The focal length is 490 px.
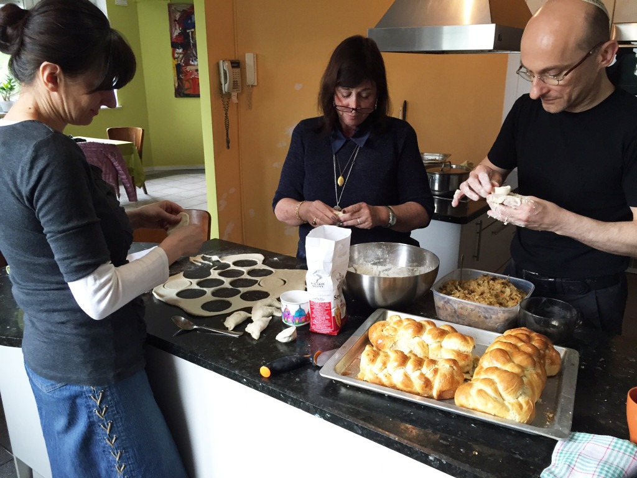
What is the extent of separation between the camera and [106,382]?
1.11m

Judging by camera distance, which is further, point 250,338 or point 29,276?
point 250,338

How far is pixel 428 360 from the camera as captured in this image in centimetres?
103

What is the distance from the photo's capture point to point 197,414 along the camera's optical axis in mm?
1318

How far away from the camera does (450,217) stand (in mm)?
2596

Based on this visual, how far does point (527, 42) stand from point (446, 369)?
3.14 ft

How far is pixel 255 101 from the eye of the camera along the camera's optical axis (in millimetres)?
3346

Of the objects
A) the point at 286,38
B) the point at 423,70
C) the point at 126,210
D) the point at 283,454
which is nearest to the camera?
the point at 283,454

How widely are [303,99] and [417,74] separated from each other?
1085 mm

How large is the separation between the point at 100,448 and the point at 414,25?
1620 mm

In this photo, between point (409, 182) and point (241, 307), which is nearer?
point (241, 307)

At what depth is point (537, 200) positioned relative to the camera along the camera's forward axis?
1.23 m

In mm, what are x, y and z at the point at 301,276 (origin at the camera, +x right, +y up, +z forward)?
(-58, -129, 1674)

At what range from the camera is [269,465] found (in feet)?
3.94

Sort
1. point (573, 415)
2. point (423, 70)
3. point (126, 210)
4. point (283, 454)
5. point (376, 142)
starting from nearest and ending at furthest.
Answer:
point (573, 415), point (283, 454), point (126, 210), point (376, 142), point (423, 70)

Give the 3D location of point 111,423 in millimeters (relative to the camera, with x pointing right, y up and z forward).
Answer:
(-478, -425, 1129)

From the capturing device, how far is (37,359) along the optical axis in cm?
112

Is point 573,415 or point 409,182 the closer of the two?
point 573,415

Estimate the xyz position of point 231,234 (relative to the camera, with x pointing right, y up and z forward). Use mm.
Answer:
(-615, 29, 3471)

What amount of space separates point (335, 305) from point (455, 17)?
1.06m

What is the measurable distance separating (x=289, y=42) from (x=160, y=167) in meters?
5.94

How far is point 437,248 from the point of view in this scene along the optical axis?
9.11ft

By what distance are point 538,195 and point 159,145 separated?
7.93 metres
